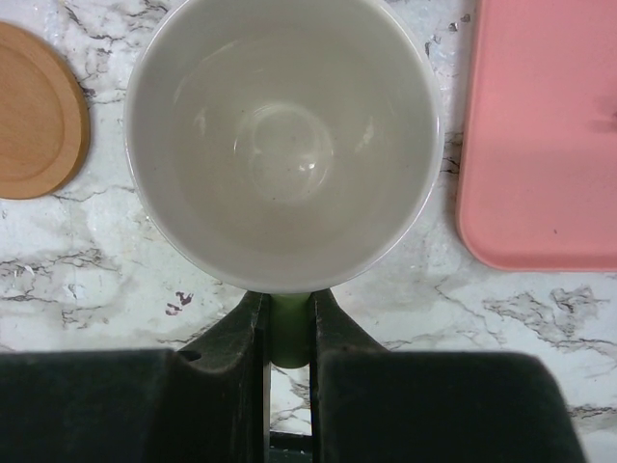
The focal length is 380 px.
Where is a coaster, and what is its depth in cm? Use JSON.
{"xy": [34, 111], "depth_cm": 19.5}
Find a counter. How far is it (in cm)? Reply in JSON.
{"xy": [77, 270], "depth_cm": 22.8}
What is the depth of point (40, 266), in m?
0.23
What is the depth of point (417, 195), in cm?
9.8
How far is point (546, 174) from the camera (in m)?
0.20
